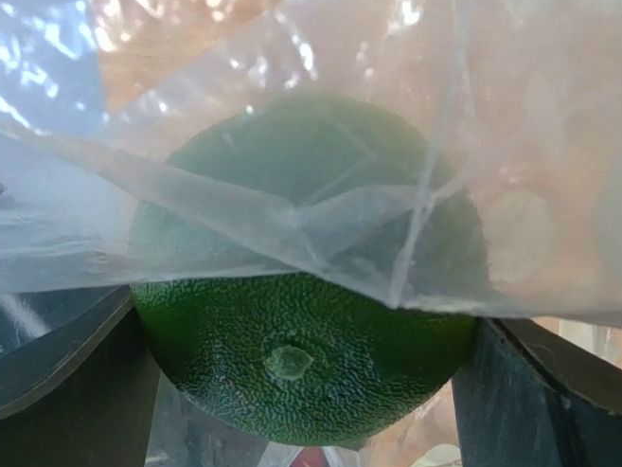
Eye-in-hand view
<question>Distance between the dark green round fruit at (311, 344) and the spot at pixel (136, 322) please
Answer in a sentence.</question>
<answer>Taking depth into account, the dark green round fruit at (311, 344) and the spot at pixel (136, 322) are 35 mm apart.</answer>
<question>Distance between the spot at pixel (214, 360) and the spot at pixel (509, 12) please
Answer in a sentence.</question>
<answer>Taking depth into account, the spot at pixel (214, 360) and the spot at pixel (509, 12) are 158 mm apart.</answer>
<question>Distance between the spot at pixel (364, 314) and the spot at pixel (86, 350) please
Answer in a sentence.</question>
<answer>Taking depth into account, the spot at pixel (364, 314) and the spot at pixel (86, 350) are 47 mm apart.</answer>
<question>Distance between the spot at pixel (71, 258) and the spot at pixel (338, 314) please
Answer in a sentence.</question>
<answer>Taking depth into account, the spot at pixel (71, 258) and the spot at pixel (338, 314) are 168 mm apart.</answer>
<question>depth of the dark green round fruit at (311, 344)
Answer in a sentence.</question>
<answer>The dark green round fruit at (311, 344) appears at a camera distance of 111 mm.</answer>
<question>how much deeper in the frame is the spot at pixel (71, 258) than the spot at pixel (214, 360)
Answer in a sentence.</question>
<answer>Relative to the spot at pixel (214, 360), the spot at pixel (71, 258) is further back by 129 mm.</answer>
<question>What's the range from the camera to the spot at pixel (86, 350)? Answer in a sentence.</question>
<answer>Seen from the camera, the spot at pixel (86, 350) lies at a depth of 96 mm.</answer>
<question>The spot at pixel (509, 12) or the spot at pixel (338, 314): which one is farther away from the camera? Answer in a sentence.</question>
<answer>Seen from the camera, of the spot at pixel (509, 12) and the spot at pixel (338, 314) the further one is the spot at pixel (509, 12).</answer>
